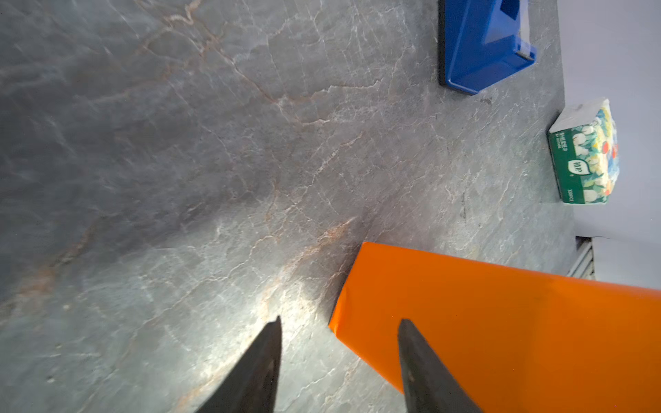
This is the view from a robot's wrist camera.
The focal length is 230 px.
**Question:** Depth estimate for the point at column 290, row 208, please. Give it in cm.
**Answer:** The z-distance from the camera to the point at column 290, row 208 is 17.4cm.

**Question:** hey which is further back, the point at column 569, row 87 or the point at column 373, row 42
**Answer:** Of the point at column 569, row 87 and the point at column 373, row 42, the camera is farther from the point at column 569, row 87.

**Question:** So how far away from us is the point at column 402, row 362 in this picture? Give it in cm.
**Answer:** The point at column 402, row 362 is at a depth of 9.0cm.

**Question:** Please tell me the depth of the point at column 262, row 17 as seen from the camera. Give it in cm.
**Answer:** The distance between the lens and the point at column 262, row 17 is 15.9cm.

**Question:** In this picture, how far from the camera is the point at column 159, row 163? Give it in cm.
**Answer:** From where the picture was taken, the point at column 159, row 163 is about 13.4cm away.

**Question:** 30cm — is the point at column 184, row 392 closer than that to the camera? Answer yes or no.
**Answer:** Yes

